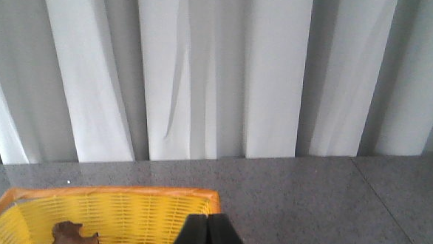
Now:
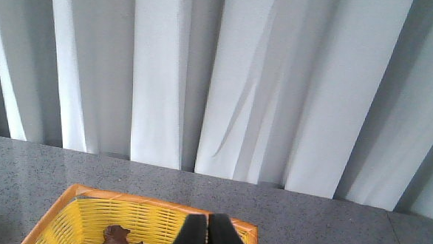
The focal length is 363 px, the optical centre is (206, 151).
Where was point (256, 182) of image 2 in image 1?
[215, 156]
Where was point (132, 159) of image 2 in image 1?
[81, 160]
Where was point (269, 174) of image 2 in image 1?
[228, 147]
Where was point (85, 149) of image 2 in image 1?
[27, 160]
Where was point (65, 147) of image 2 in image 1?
[5, 162]
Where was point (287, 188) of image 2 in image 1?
[248, 156]
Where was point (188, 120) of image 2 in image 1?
[130, 106]
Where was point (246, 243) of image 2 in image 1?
[208, 209]
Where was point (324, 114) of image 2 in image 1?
[264, 68]
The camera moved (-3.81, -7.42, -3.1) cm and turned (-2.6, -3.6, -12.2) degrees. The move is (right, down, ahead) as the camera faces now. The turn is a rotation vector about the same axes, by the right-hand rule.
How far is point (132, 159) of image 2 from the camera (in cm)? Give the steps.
Same point in image 1: (81, 160)
Lens distortion: small
With the camera's turn undone = (81, 160) rotated by (2.6, 3.6, 12.2) degrees = (108, 120)
Disparity in y = 120 - 159 = -39 px
Pixels from centre = 120 - 151 = -31 px
Depth = (focal length × move down - pixels from centre × move ahead) / disparity = (363 × (-7.42) - (-31) × (-3.1)) / (-39) = (-2693.46 - 96.1) / (-39) = -2789.56 / (-39) = 71.5 cm
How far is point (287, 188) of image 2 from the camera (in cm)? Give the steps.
Same point in image 1: (248, 156)
Lens distortion: small
With the camera's turn undone = (248, 156) rotated by (2.6, 3.6, 12.2) degrees = (271, 151)
Disparity in y = 151 - 188 = -37 px
Pixels from centre = 151 - 151 = 0 px
Depth = (focal length × move down - pixels from centre × move ahead) / disparity = (363 × (-7.42) - 0 × (-3.1)) / (-37) = (-2693.46 - 0) / (-37) = -2693.46 / (-37) = 72.8 cm
